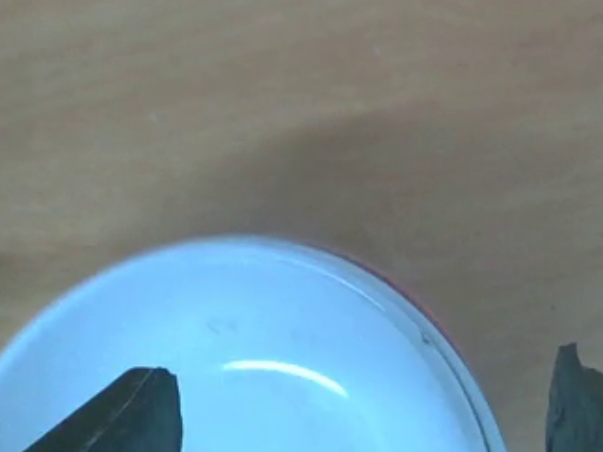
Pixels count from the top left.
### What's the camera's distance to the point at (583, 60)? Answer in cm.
Its depth is about 22.8 centimetres.

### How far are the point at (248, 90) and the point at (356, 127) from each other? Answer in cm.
Roughly 3.8 centimetres.

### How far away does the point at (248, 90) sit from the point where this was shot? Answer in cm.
Close to 24.2 centimetres.

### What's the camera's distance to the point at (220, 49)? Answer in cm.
Looks like 24.4 centimetres.

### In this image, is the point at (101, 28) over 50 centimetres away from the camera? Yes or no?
No

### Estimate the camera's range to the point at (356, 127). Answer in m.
0.236 metres or so.

